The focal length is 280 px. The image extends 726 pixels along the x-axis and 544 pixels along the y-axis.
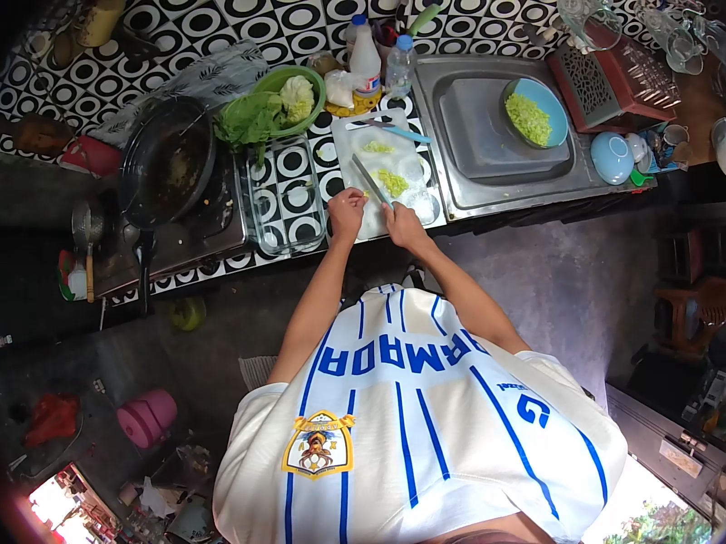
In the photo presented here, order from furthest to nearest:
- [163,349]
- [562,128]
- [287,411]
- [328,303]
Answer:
[163,349], [562,128], [328,303], [287,411]

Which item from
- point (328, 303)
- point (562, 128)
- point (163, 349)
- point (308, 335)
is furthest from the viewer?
point (163, 349)

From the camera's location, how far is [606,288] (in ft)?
5.175

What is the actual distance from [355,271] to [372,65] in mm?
1102

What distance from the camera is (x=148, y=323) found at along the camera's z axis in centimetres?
158.5

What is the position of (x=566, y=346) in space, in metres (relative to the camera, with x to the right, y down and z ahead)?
(1.405, 0.542, 1.521)

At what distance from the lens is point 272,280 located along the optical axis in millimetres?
1565

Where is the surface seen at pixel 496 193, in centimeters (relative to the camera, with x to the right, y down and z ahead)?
(35.3, -21.1, 66.4)

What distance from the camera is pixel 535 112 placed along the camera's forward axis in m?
0.551

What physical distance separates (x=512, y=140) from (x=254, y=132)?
0.632 meters

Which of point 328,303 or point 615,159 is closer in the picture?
point 328,303

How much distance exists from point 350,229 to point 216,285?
1198 millimetres

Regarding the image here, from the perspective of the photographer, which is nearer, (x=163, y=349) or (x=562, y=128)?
(x=562, y=128)

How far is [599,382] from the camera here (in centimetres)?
158.0

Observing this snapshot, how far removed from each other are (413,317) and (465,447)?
26.8 centimetres

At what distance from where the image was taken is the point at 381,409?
239mm

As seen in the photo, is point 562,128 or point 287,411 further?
point 562,128

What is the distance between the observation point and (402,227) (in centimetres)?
57.7

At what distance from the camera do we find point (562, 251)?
1.511 metres

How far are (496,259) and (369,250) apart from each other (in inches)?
29.31

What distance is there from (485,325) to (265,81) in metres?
0.747

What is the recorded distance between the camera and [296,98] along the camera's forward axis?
59.0cm

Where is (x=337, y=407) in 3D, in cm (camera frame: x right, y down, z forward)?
(-2.6, 13.3, 25.0)
